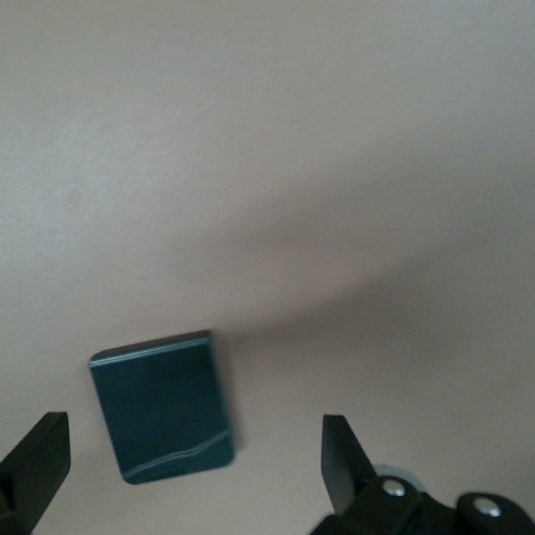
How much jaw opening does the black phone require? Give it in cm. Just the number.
7

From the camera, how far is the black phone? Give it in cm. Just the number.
25

